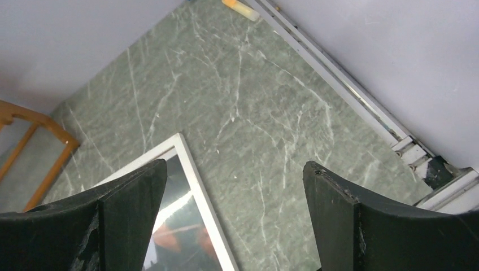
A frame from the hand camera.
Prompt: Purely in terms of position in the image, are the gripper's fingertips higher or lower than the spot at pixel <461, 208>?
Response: Higher.

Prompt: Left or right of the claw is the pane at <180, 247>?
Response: Left.

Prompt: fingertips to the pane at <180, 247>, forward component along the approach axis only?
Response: ~2.3 in.

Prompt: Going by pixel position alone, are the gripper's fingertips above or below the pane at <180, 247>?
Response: Above.

